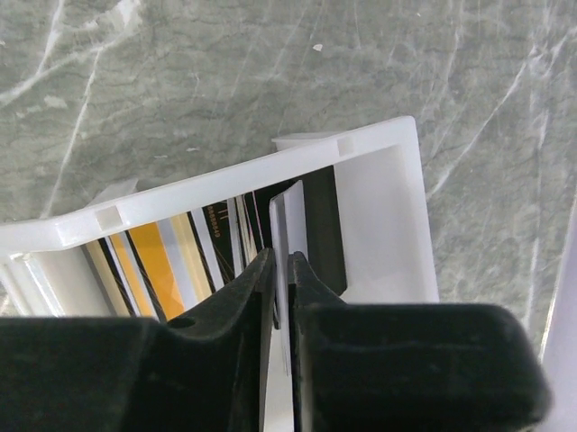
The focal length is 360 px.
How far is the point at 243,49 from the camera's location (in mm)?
194

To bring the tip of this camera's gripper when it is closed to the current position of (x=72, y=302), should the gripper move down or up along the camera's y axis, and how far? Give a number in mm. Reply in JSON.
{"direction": "down", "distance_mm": 23}

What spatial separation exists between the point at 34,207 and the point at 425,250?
190 mm

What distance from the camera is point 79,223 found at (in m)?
0.11

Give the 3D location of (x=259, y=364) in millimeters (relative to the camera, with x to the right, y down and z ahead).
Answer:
(-11, 47, 109)

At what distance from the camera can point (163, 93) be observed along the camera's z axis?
0.603ft

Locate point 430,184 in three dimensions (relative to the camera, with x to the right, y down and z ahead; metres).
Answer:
(0.098, -0.021, 0.258)

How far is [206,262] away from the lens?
19.4cm

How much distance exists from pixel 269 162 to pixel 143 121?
0.298 feet

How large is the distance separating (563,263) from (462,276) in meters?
0.13

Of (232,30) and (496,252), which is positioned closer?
(232,30)

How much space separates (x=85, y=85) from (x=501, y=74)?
0.28 meters

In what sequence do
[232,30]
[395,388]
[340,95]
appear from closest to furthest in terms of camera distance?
[395,388] → [232,30] → [340,95]

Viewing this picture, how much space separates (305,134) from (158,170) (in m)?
0.09

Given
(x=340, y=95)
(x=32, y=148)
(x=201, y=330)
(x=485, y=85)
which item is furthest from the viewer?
(x=485, y=85)

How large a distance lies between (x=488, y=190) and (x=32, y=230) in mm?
291

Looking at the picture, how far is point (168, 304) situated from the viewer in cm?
18.9

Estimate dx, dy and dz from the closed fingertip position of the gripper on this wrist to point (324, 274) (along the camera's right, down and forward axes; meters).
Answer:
(0.021, 0.020, 0.067)

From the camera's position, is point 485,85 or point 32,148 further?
point 485,85

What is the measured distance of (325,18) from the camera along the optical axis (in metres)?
0.21

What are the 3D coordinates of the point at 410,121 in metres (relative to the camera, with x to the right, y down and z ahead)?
(0.049, -0.039, 0.149)

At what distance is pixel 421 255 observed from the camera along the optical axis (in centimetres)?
16.3

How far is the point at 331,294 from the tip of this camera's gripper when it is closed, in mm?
57

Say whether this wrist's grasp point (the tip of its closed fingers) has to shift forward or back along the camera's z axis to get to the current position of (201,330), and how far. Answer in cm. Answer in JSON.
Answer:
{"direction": "back", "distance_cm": 8.1}

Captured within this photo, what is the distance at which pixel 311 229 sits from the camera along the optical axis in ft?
0.68

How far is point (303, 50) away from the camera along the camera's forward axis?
0.674ft

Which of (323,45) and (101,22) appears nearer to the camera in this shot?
(101,22)
